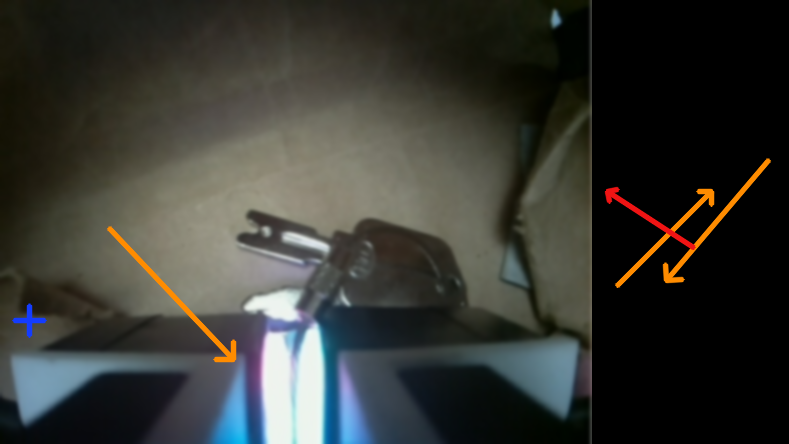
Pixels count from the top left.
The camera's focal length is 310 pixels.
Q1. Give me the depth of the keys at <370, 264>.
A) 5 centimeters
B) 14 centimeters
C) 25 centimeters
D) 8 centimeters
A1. D

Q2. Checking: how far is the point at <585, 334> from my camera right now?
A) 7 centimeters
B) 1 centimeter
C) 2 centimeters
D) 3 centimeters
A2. A

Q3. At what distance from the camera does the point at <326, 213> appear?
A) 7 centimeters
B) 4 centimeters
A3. A

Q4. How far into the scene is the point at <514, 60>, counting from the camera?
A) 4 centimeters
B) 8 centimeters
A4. B

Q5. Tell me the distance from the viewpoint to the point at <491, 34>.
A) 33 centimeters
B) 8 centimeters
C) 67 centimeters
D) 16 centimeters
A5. B

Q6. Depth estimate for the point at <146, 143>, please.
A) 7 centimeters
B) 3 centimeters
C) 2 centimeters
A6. A

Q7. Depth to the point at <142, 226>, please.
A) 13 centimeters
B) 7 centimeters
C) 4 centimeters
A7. B

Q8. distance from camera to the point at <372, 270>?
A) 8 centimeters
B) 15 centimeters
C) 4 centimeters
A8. A

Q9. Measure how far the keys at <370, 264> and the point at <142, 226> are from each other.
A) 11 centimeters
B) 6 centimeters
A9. B

